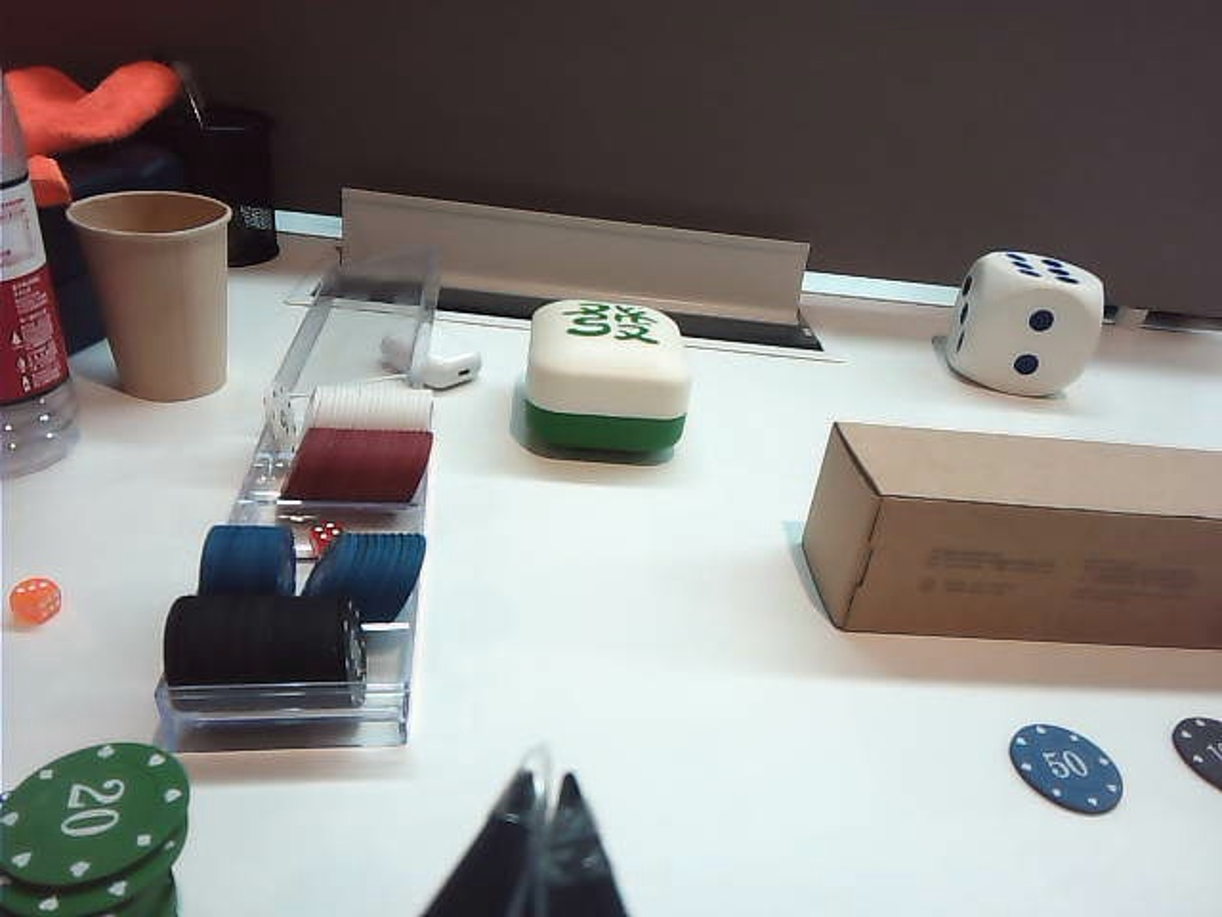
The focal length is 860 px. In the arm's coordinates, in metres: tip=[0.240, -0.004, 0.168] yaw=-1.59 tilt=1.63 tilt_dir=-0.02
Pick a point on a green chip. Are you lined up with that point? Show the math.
Green chip: pixel (90, 812)
Where the gripper would land if it went straight down: below the image
Gap right in the image ~ -0.101 m
Gap up in the image ~ 0.068 m
Image right, in the arm's axes = (cos(yaw), sin(yaw)) = (cos(-1.59), sin(-1.59)) = (-0.019, -1.000)
Image up, in the arm's axes = (-sin(yaw), cos(yaw)) = (1.000, -0.019)
Move = gap right * image right + gap up * image up = -0.101 * (-0.019, -1.000) + 0.068 * (1.000, -0.019) = (0.070, 0.100) m
Goal = tip + move = (0.240, -0.004) + (0.070, 0.100) = (0.310, 0.096) m
Distance to move = sqrt(0.070**2 + 0.100**2) = 0.122 m
Lined up (within 0.02 m)? 0.122 >= 0.02, so no
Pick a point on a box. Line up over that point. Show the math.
Box: pixel (940, 533)
Where the gripper would land if it went straight down: below the image
Gap right in the image ~ 0.140 m
Gap up in the image ~ 0.229 m
Image right, in the arm's axes = (cos(yaw), sin(yaw)) = (cos(-1.59), sin(-1.59)) = (-0.019, -1.000)
Image up, in the arm's axes = (-sin(yaw), cos(yaw)) = (1.000, -0.019)
Move = gap right * image right + gap up * image up = 0.140 * (-0.019, -1.000) + 0.229 * (1.000, -0.019) = (0.226, -0.144) m
Goal = tip + move = (0.240, -0.004) + (0.226, -0.144) = (0.466, -0.148) m
Distance to move = sqrt(0.226**2 + (-0.144)**2) = 0.268 m
Already lined up (within 0.02 m)? 0.268 >= 0.02, so no
